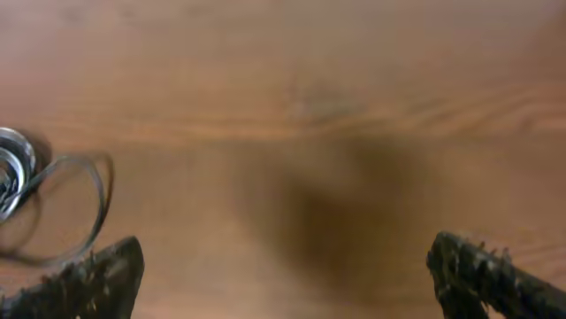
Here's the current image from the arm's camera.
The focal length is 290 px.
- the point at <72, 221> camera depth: 28 centimeters
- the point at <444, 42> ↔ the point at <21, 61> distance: 60 centimeters
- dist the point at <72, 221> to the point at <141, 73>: 21 centimeters
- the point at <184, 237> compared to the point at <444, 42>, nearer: the point at <184, 237>
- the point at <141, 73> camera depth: 39 centimeters
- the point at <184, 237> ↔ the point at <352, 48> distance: 32 centimeters
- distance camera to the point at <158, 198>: 29 centimeters
